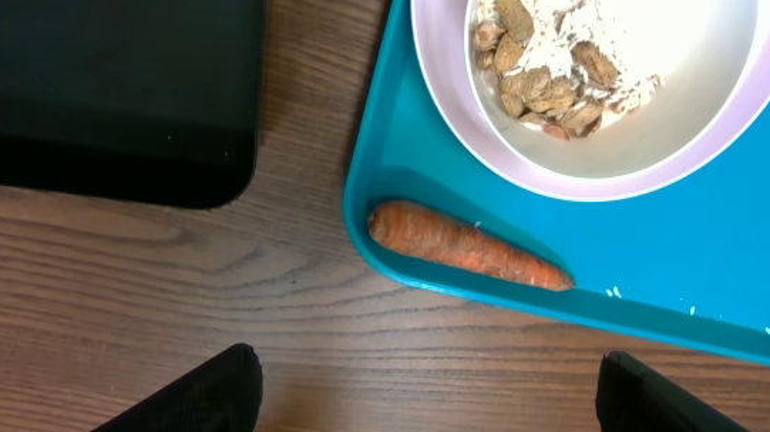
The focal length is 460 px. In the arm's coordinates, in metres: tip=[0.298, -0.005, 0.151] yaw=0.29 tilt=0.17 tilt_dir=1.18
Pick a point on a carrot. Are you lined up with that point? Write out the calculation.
Carrot: pixel (416, 232)
Spot straight below the gripper: (398, 173)
Gap right in the picture ≈ 0.008 m
Gap up in the picture ≈ -0.023 m
Picture right, in the arm's axes = (cos(yaw), sin(yaw)) = (cos(0.29), sin(0.29)) = (0.958, 0.286)
Picture up, in the arm's axes = (-sin(yaw), cos(yaw)) = (-0.286, 0.958)
Move = gap right × picture right + gap up × picture up = 0.008 × (0.958, 0.286) + (-0.023) × (-0.286, 0.958) = (0.014, -0.020) m
Goal = tip + move = (0.298, -0.005) + (0.014, -0.020) = (0.312, -0.025) m
Distance to move = √(0.014² + (-0.020)²) = 0.024 m
Lined up (within 0.02 m)? 0.024 ≥ 0.02, so no
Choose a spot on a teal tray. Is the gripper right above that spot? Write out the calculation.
Teal tray: pixel (737, 256)
Spot straight below the gripper: (398, 173)
Gap right in the picture ≈ 0.209 m
Gap up in the picture ≈ -0.055 m
Picture right, in the arm's axes = (cos(yaw), sin(yaw)) = (cos(0.29), sin(0.29)) = (0.958, 0.286)
Picture up, in the arm's axes = (-sin(yaw), cos(yaw)) = (-0.286, 0.958)
Move = gap right × picture right + gap up × picture up = 0.209 × (0.958, 0.286) + (-0.055) × (-0.286, 0.958) = (0.216, 0.007) m
Goal = tip + move = (0.298, -0.005) + (0.216, 0.007) = (0.514, 0.002) m
Distance to move = √(0.216² + 0.007²) = 0.216 m
Lined up (within 0.02 m)? 0.216 ≥ 0.02, so no
